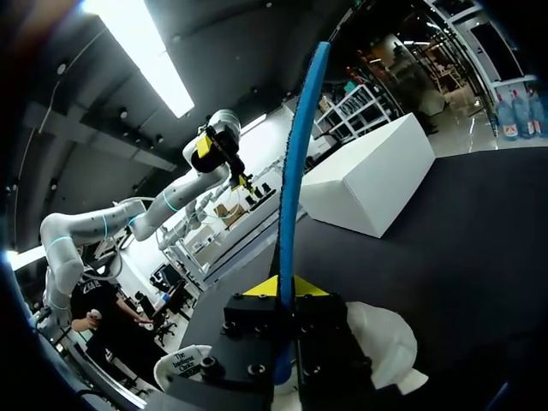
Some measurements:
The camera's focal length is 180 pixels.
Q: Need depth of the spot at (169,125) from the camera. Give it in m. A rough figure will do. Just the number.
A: 3.0
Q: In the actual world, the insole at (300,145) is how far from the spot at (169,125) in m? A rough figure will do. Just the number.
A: 4.3
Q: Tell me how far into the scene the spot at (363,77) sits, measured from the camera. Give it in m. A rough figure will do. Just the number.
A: 2.3
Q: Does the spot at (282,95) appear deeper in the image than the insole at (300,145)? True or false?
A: True
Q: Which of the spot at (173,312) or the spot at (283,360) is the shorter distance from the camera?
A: spot at (283,360)
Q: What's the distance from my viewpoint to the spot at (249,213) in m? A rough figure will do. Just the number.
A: 4.0
